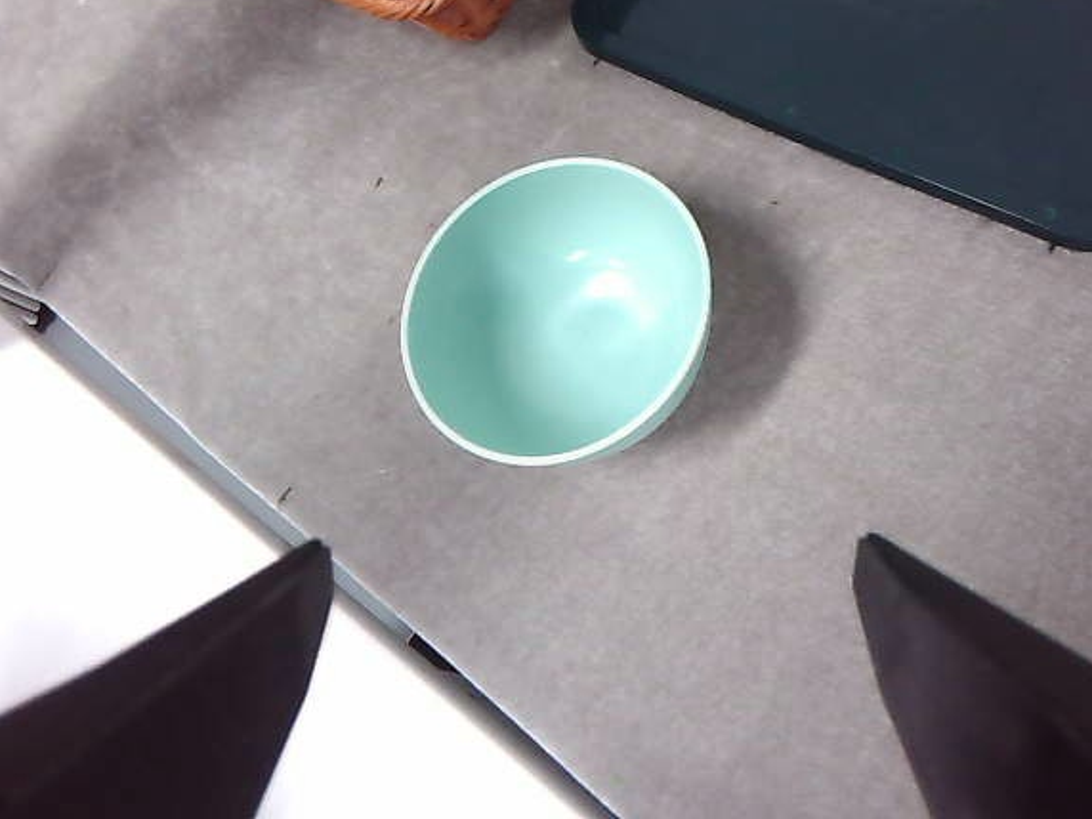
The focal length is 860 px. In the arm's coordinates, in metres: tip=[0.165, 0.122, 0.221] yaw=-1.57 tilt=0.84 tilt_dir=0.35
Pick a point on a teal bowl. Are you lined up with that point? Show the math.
Teal bowl: at (554, 321)
Where the gripper would land if lowered straight down: (801, 664)
Error right in the image ≈ -0.089 m
Error up in the image ≈ 0.137 m
Image right, in the arm's axes = (cos(yaw), sin(yaw)) = (cos(-1.57), sin(-1.57)) = (0.001, -1.000)
Image up, in the arm's axes = (-sin(yaw), cos(yaw)) = (1.000, 0.001)
Move = error right × image right + error up × image up = -0.089 × (0.001, -1.000) + 0.137 × (1.000, 0.001) = (0.137, 0.089) m
Goal = tip + move = (0.165, 0.122) + (0.137, 0.089) = (0.302, 0.211) m
Distance to move = √(0.137² + 0.089²) = 0.163 m
Lined up (within 0.02 m)? 0.163 ≥ 0.02, so no
